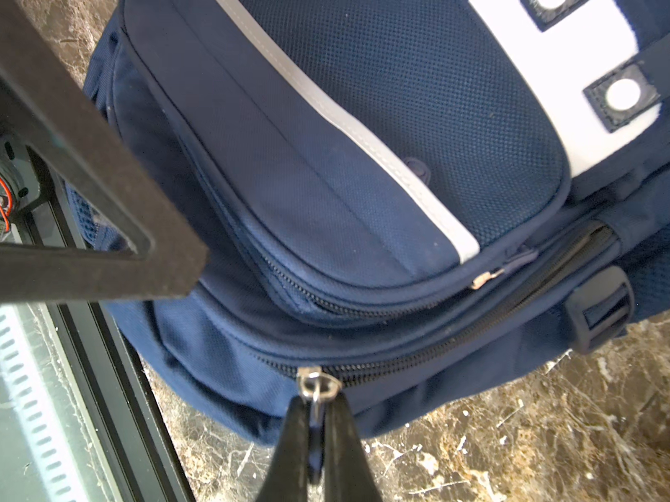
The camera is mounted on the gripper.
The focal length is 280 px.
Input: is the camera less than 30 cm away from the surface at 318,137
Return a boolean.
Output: true
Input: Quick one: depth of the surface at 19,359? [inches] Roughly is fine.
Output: 9
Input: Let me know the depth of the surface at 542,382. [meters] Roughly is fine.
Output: 0.20
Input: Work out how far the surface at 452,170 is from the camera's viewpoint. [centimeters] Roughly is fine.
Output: 11
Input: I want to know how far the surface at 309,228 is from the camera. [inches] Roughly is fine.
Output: 4
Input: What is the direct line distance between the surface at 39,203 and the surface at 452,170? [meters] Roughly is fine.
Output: 0.32
